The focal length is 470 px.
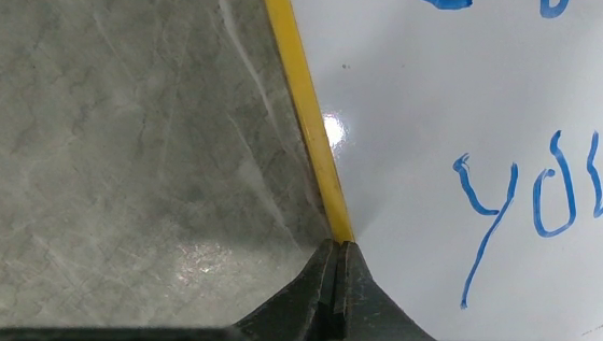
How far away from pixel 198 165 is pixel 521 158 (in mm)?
105

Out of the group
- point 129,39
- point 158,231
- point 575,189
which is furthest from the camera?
point 575,189

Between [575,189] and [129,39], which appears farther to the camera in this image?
[575,189]

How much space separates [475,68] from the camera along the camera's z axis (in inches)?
5.31

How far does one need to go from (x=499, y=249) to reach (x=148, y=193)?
0.123m

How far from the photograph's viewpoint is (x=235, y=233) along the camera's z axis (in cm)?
14.6

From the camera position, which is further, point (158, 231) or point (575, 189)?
point (575, 189)

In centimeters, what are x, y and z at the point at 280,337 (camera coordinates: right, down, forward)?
(-0.3, 2.7, 7.4)

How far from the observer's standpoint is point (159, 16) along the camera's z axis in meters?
0.117

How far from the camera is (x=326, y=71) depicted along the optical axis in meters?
0.128

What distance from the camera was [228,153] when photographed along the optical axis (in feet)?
0.442

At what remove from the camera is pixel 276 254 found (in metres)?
0.151

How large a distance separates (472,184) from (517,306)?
0.223ft

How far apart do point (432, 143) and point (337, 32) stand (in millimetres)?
46

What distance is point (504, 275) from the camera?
0.566 ft

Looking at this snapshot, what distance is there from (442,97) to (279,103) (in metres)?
0.048

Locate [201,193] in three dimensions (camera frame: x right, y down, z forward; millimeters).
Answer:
(-28, 7, 138)

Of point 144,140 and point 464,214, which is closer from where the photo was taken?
point 144,140

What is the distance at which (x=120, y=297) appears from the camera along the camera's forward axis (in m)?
0.147

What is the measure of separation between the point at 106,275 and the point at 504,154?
0.131 meters

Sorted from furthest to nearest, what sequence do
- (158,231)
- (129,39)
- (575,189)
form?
(575,189), (158,231), (129,39)

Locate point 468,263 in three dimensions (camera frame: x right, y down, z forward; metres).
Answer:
(0.063, 0.034, 0.166)

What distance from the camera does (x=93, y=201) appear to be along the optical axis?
0.133m
